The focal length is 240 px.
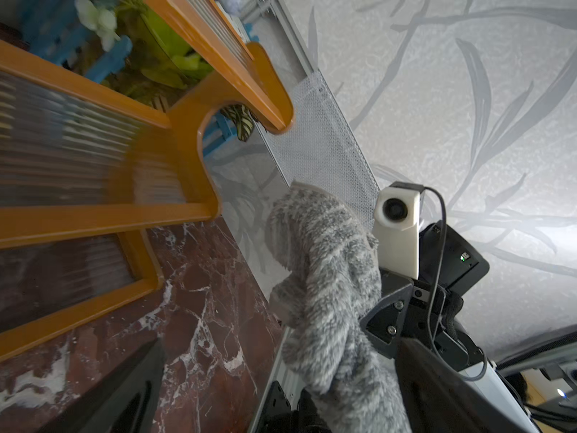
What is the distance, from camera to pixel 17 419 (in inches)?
7.80

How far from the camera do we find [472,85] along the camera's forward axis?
0.57 metres

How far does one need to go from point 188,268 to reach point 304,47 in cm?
55.9

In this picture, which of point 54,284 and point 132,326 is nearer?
point 54,284

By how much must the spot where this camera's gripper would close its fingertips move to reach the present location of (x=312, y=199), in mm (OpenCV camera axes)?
(22, -62, 97)

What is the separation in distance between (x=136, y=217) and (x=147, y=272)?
6.92 inches

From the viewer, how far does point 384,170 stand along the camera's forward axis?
63.6 centimetres

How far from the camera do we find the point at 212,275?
511 millimetres

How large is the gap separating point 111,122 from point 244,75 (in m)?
0.17

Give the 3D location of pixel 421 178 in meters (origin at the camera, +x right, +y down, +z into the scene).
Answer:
(0.331, -0.089, 0.620)

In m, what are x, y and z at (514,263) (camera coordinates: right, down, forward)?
(0.543, 0.105, 0.603)

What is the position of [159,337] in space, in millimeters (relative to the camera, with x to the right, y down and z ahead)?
(-187, 164, 345)

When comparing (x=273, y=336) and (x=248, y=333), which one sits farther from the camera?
(x=273, y=336)

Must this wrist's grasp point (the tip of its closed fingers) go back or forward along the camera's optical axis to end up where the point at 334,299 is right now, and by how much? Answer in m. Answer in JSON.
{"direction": "forward", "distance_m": 0.055}

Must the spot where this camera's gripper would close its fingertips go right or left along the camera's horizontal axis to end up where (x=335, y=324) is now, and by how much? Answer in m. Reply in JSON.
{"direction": "right", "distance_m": 0.032}

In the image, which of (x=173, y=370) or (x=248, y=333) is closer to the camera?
(x=173, y=370)

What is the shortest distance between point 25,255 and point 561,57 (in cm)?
96.1

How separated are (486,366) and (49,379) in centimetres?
47.8

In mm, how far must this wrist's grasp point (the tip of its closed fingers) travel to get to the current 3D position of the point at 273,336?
571

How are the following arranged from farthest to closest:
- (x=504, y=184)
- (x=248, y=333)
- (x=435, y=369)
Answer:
1. (x=504, y=184)
2. (x=248, y=333)
3. (x=435, y=369)

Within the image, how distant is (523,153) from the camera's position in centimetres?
56.6

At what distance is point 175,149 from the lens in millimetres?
317

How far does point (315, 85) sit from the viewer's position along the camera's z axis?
1.738 feet

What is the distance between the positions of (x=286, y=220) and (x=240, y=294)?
1.399 feet

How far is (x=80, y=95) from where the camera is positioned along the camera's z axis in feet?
0.68

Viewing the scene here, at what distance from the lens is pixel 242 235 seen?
73.4 cm

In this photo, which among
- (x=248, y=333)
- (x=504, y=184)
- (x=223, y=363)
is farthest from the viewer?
(x=504, y=184)
